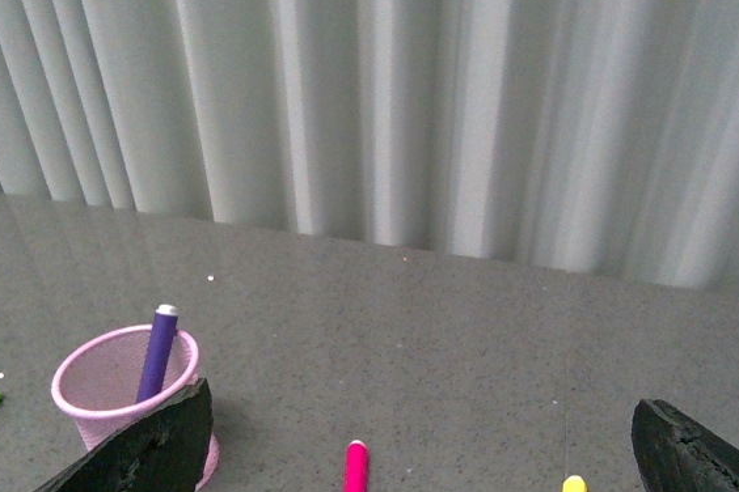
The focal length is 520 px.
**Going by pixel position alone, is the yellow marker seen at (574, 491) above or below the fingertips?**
below

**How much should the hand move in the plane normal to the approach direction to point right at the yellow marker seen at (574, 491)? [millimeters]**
right 123 millimeters / down 225 millimeters

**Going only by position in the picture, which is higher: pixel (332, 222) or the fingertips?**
pixel (332, 222)

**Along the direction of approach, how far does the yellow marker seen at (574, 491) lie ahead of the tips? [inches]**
6 inches

